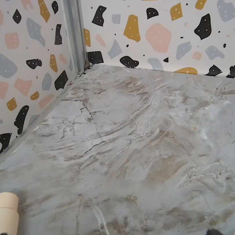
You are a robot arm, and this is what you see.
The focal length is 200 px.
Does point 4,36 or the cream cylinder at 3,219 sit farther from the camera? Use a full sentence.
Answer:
Comparing the cream cylinder at 3,219 and point 4,36, the more distant object is point 4,36.
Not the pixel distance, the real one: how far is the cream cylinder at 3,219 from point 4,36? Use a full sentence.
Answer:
The direct distance between the cream cylinder at 3,219 and point 4,36 works out to 27.7cm.
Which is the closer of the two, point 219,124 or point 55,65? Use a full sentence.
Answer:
Comparing point 219,124 and point 55,65, the smaller distance from the camera belongs to point 219,124.
